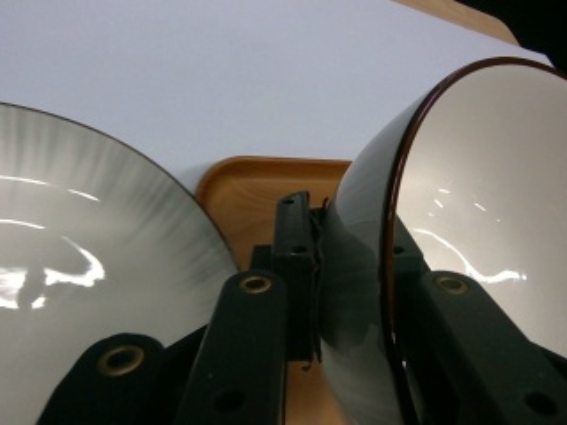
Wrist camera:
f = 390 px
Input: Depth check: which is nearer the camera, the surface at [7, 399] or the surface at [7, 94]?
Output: the surface at [7, 399]
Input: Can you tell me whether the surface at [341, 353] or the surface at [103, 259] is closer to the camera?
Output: the surface at [341, 353]
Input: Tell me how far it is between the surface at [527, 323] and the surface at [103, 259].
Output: 18.0 centimetres
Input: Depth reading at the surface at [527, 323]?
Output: 16.1 centimetres
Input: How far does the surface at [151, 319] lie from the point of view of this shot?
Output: 15.4 centimetres
